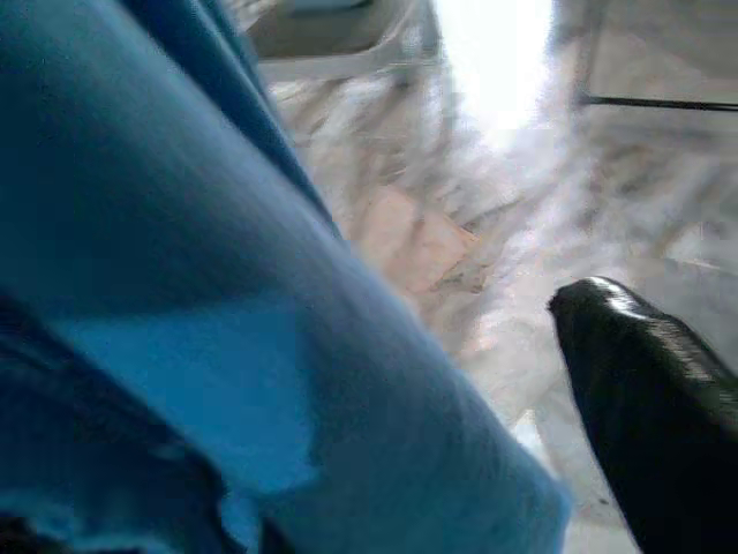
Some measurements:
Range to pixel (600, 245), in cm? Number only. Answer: 90.3
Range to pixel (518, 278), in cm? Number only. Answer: 90.9
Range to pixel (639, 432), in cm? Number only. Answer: 6.9
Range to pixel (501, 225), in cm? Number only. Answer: 99.3
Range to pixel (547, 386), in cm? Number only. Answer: 78.4
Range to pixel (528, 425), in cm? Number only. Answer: 75.9
